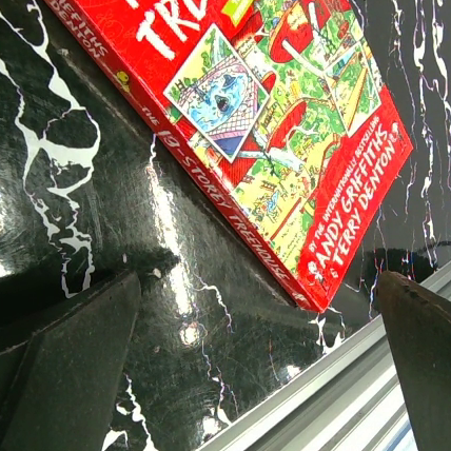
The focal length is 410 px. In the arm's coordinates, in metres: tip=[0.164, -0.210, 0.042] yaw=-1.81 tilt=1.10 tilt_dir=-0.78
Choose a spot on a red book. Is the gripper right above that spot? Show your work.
Red book: pixel (249, 71)
Where the gripper would land: (198, 274)
Offset right in the image: about 0.010 m
Offset up in the image: about 0.085 m
Image right, in the arm's axes = (cos(yaw), sin(yaw)) = (cos(-1.81), sin(-1.81)) = (-0.237, -0.972)
Image up, in the arm's axes = (-sin(yaw), cos(yaw)) = (0.972, -0.237)
Move = offset right * image right + offset up * image up = 0.010 * (-0.237, -0.972) + 0.085 * (0.972, -0.237) = (0.080, -0.030) m
New position = tip + move = (0.164, -0.210) + (0.080, -0.030) = (0.244, -0.240) m
Distance to move = sqrt(0.080^2 + (-0.030)^2) = 0.085 m
Lined up (within 0.02 m)? 0.085 >= 0.02, so no
